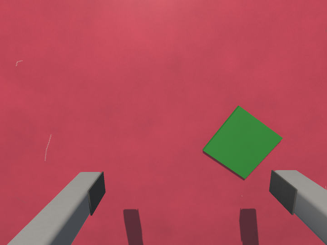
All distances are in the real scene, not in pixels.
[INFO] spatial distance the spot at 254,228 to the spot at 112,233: 14.6cm
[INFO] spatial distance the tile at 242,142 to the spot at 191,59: 8.3cm
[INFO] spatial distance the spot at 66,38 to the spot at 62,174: 12.2cm
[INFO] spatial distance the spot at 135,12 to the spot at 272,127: 14.6cm
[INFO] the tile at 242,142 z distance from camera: 14.8cm
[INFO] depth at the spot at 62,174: 16.3cm
